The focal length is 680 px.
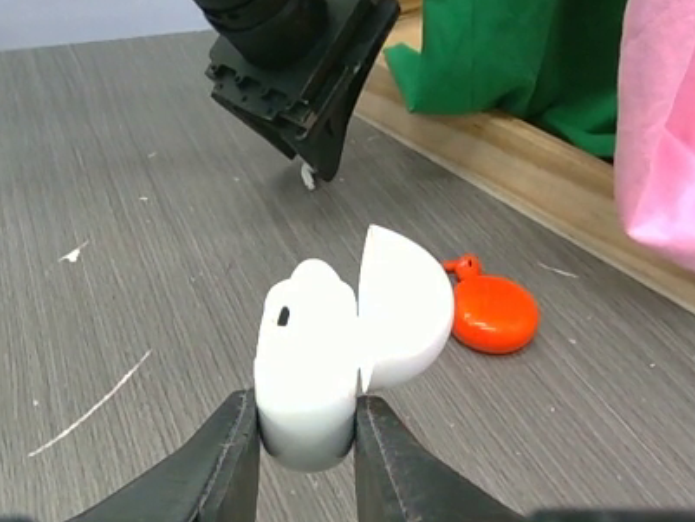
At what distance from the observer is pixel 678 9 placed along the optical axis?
295 millimetres

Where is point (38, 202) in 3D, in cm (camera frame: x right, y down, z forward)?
(-20.0, -3.8, 43.7)

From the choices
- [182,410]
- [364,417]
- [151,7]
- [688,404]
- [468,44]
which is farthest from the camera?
[151,7]

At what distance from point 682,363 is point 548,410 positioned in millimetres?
88

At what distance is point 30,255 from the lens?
395 mm

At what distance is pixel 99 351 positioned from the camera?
340mm

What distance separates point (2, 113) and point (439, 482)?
53.7cm

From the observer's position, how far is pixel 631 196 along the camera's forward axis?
0.341 metres

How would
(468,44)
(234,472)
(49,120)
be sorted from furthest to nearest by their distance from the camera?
(49,120) → (468,44) → (234,472)

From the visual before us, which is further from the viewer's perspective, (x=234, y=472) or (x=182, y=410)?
(x=182, y=410)

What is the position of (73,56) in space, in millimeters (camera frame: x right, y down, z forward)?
(-245, -182, 614)

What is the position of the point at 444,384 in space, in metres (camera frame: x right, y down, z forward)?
(0.048, 0.062, 0.340)

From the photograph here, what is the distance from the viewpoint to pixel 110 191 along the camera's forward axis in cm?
45.2

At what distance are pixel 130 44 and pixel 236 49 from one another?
0.290 meters

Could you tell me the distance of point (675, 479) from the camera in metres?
0.306

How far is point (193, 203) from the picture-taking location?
448 mm

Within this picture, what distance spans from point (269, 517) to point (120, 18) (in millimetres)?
574

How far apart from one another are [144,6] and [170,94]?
180mm

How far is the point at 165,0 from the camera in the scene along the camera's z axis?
0.698 m

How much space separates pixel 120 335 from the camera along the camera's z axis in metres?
0.349

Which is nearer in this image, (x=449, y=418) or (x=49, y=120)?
(x=449, y=418)

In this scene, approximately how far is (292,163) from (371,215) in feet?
0.263

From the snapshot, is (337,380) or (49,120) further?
(49,120)
